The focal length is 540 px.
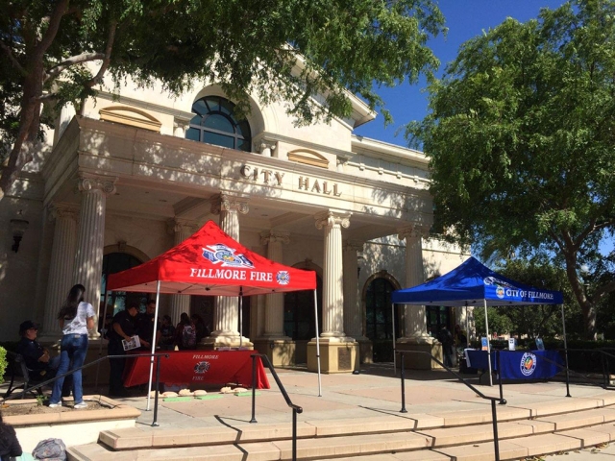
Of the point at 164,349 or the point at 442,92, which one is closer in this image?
the point at 164,349

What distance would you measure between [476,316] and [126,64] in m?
25.9

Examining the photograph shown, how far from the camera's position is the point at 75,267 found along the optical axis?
494 inches

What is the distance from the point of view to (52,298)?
14398 millimetres

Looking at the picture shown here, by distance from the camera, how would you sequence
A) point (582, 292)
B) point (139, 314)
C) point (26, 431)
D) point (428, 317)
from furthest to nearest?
point (428, 317)
point (582, 292)
point (139, 314)
point (26, 431)

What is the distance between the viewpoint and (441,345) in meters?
18.6

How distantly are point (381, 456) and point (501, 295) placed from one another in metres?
7.81

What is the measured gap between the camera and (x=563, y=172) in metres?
15.6

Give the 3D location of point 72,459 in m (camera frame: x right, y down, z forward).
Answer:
(-2.78, 2.72, 6.34)

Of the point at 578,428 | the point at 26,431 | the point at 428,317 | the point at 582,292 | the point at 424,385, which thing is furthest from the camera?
the point at 428,317

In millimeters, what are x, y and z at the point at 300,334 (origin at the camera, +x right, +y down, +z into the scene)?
(-291, 4205, 21594)

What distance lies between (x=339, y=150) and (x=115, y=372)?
42.2ft

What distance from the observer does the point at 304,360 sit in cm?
2111

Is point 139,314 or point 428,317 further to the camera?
point 428,317

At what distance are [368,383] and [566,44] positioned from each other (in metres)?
11.6

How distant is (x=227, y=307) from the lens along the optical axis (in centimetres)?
1433

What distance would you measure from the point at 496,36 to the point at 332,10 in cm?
885

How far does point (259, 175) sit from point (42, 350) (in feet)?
26.6

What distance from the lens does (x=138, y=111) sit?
16.6 meters

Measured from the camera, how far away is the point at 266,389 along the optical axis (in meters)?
11.7

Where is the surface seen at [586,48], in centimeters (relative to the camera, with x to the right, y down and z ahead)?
(778, -507, 1492)

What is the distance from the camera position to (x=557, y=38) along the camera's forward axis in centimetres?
1641

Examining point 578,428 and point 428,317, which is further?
point 428,317
